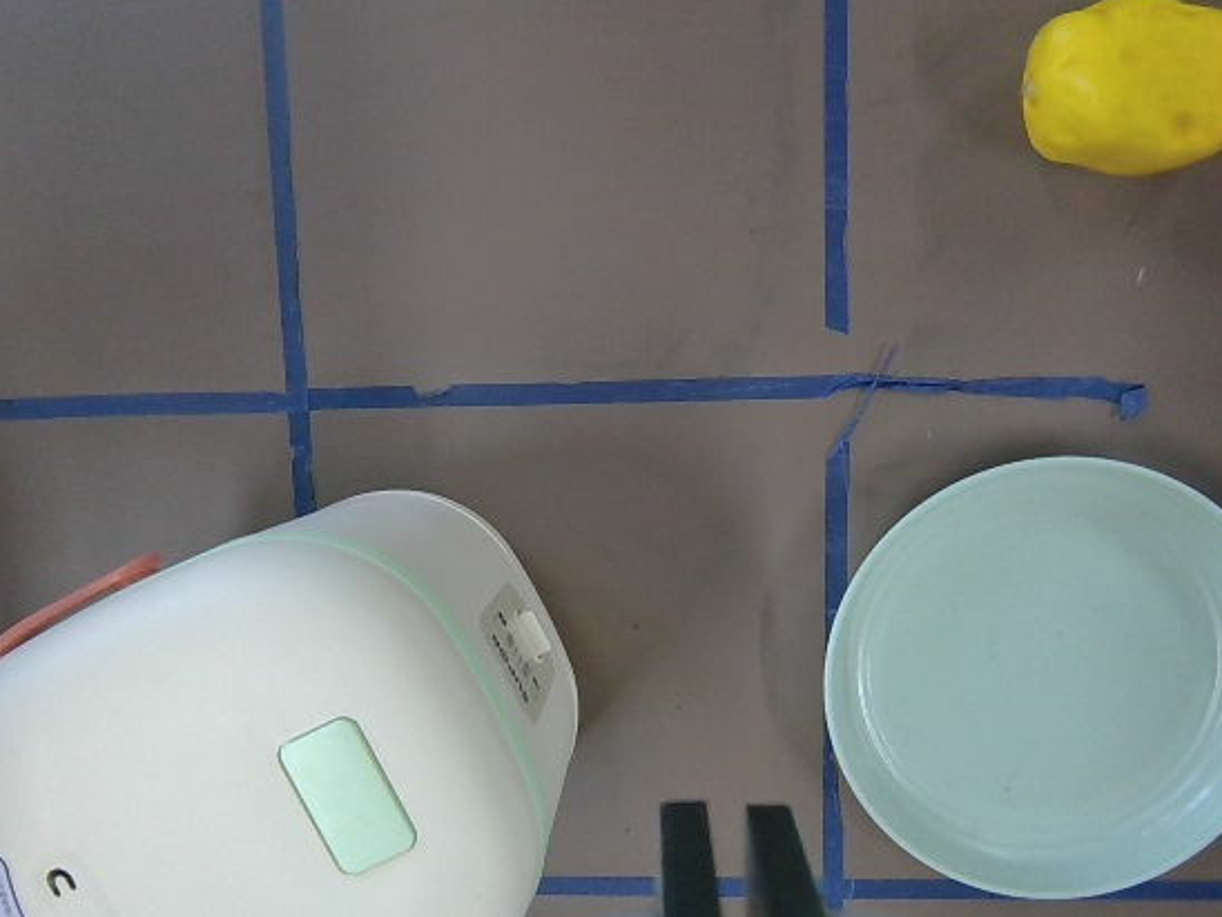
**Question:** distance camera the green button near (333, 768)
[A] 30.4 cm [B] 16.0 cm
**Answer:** A

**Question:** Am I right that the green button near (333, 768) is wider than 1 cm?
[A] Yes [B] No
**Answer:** A

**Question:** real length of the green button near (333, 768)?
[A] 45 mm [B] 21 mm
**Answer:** A

